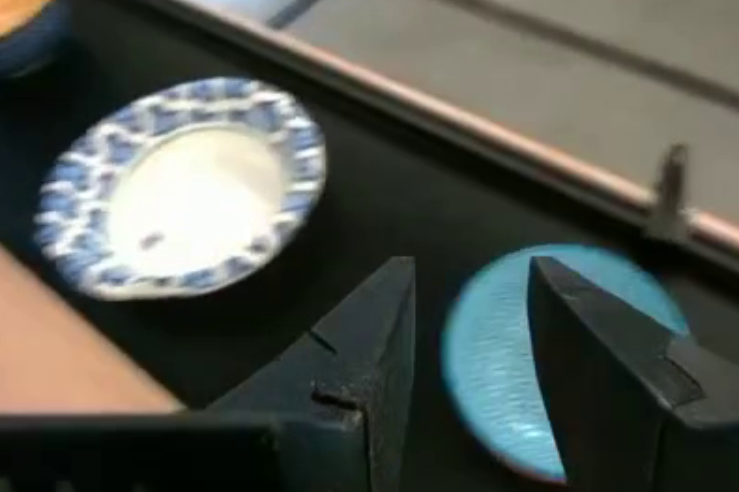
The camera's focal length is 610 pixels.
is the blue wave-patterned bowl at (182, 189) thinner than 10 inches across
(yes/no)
yes
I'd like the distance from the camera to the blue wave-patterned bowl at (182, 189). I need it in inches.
15.4 inches
